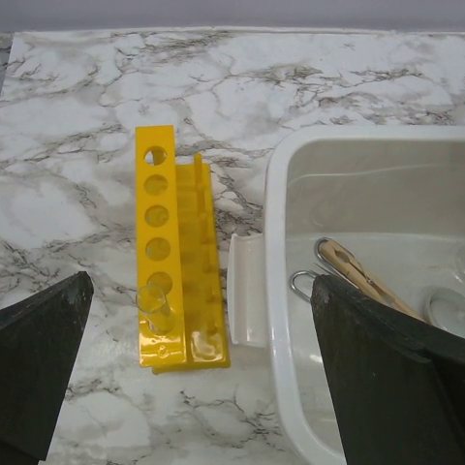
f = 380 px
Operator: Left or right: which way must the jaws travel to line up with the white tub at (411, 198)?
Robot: right
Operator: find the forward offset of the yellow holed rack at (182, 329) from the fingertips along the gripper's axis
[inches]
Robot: 2.4 inches
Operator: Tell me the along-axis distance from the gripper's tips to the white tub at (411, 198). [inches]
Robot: 7.1 inches
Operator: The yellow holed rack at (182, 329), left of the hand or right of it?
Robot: left
